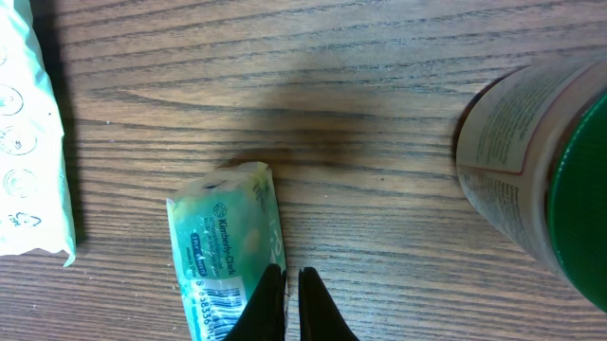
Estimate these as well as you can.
(1) Side offset from my fingertips to the pack at (223, 247)?
A: 0.9 inches to the left
B: 0.9 inches to the right
Solution: A
(2) Vertically, in the tool's frame, how far is it from the tool tip's line to the jar at (541, 162)?
A: 1.7 inches down
B: 1.7 inches up
Solution: B
(3) teleop check: sideways distance from claw to the jar at (541, 162)?
A: 2.2 inches to the left
B: 2.2 inches to the right
Solution: B
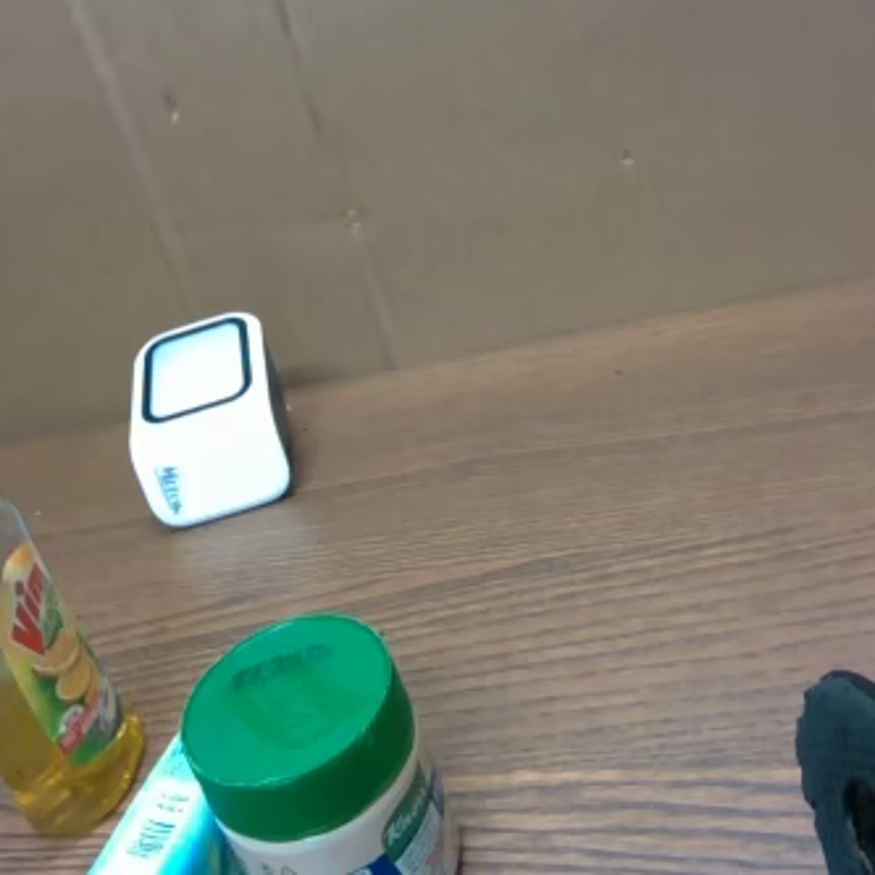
(4) Side offset from my fingertips to the green-lidded jar at (311, 744)?
A: 0.9 inches to the right
B: 0.9 inches to the left
Solution: B
(5) Vertically, in the tool's frame, how far is it from the tool tip's line to the green-lidded jar at (311, 744)?
A: 4.4 inches up
B: 4.4 inches down
Solution: B
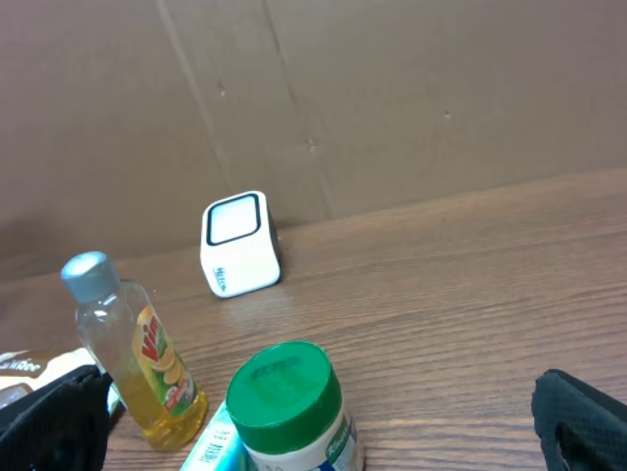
(6) Side offset from my fingertips to the white scanner?
A: 4.5 inches to the right
B: 4.5 inches to the left
Solution: B
(7) Vertically, in the tool's frame, how far is it from the tool tip's line to the green-lidded jar?
A: 4.4 inches down
B: 4.4 inches up
Solution: A
